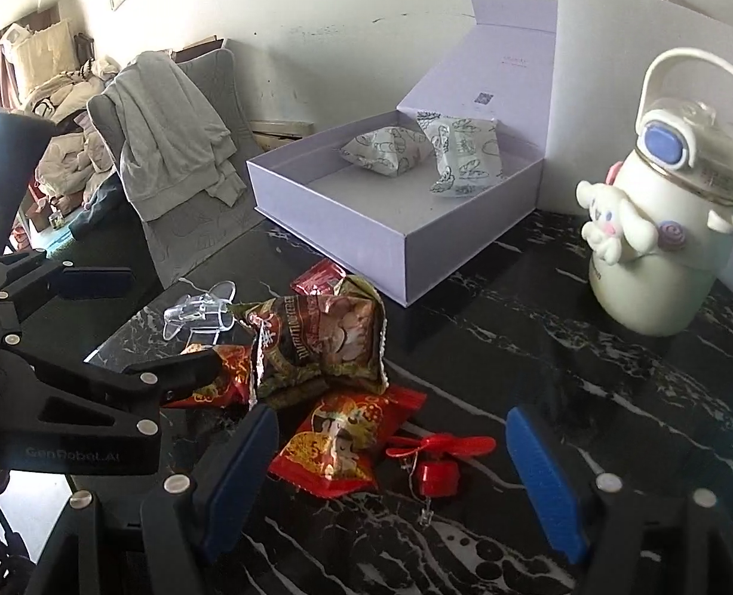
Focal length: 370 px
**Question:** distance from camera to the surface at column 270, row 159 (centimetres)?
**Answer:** 36.0 cm

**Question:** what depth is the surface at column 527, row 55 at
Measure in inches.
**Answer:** 14.5 in

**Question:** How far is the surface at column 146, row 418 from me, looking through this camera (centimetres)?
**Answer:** 9.9 cm

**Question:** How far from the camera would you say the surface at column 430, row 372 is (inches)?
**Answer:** 8.5 in

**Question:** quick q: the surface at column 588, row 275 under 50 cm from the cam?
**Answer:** Yes

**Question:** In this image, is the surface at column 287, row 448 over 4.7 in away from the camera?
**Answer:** Yes

